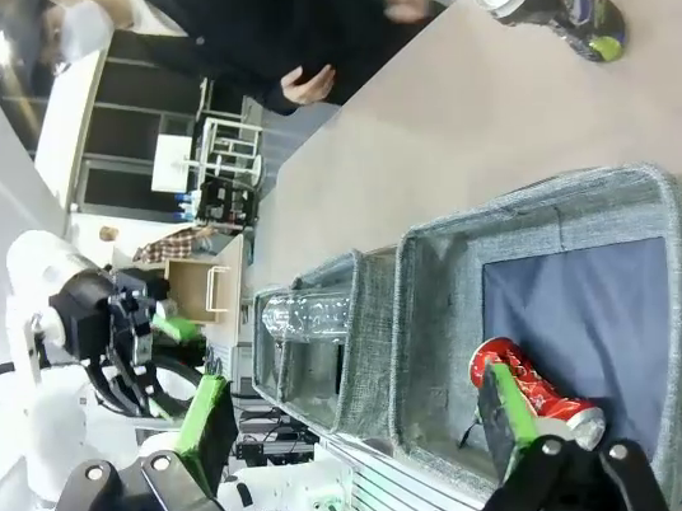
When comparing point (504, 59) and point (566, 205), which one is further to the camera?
point (504, 59)

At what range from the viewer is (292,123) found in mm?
4337

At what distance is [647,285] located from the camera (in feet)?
0.905

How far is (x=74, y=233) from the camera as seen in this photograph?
504.6 centimetres

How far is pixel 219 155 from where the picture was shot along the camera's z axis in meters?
5.296

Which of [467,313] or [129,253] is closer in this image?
[467,313]

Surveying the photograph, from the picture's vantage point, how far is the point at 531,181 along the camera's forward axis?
0.406 m

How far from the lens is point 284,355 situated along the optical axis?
0.749 metres

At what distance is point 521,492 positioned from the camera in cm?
8.9

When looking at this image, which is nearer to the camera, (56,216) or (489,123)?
(489,123)

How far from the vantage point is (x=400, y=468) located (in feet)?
2.619

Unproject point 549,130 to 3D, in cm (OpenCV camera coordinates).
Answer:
(19.1, -11.5, 38.4)

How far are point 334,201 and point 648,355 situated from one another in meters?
0.657

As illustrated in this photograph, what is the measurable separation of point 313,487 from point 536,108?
0.910m

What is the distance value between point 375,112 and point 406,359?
0.437m

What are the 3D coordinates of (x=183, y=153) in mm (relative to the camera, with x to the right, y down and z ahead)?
(-1884, -1227, 5235)

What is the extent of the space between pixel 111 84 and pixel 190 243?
254.5cm
